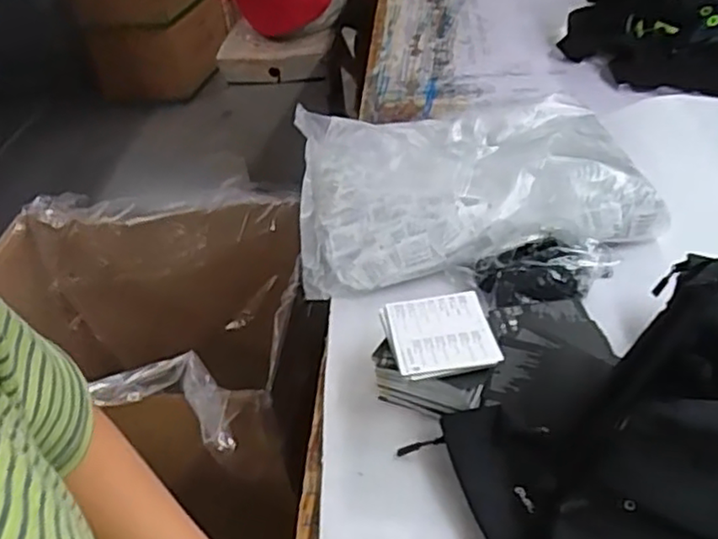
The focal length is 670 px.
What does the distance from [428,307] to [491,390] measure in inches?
4.05

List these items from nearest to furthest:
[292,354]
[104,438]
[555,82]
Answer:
1. [104,438]
2. [292,354]
3. [555,82]

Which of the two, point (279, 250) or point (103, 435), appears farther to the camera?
point (279, 250)

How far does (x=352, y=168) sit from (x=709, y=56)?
73.6 centimetres

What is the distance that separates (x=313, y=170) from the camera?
3.164ft

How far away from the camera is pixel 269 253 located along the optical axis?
131.1 cm

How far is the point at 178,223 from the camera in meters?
1.291

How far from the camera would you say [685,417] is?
1.558ft

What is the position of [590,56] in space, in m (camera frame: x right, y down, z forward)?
(0.467, -0.428, 1.354)

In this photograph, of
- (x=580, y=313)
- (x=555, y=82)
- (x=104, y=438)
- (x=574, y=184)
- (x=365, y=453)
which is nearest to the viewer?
(x=104, y=438)

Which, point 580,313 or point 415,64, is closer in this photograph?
point 580,313

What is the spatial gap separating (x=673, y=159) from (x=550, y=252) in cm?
50.4

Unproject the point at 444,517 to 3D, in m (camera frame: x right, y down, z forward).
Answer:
(0.073, 0.213, 0.576)

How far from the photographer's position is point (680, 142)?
1.136 metres

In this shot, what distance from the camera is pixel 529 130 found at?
98.0cm

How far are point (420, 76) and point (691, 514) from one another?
101.9cm

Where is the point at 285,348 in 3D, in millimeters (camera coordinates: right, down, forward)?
(-122, 131, 1119)

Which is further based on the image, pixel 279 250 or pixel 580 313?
pixel 279 250

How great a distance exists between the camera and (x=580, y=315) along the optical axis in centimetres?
73.2

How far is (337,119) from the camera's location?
3.346 ft

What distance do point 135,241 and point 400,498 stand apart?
0.885 m

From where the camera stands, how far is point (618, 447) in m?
0.513

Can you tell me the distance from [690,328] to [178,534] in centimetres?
43.7
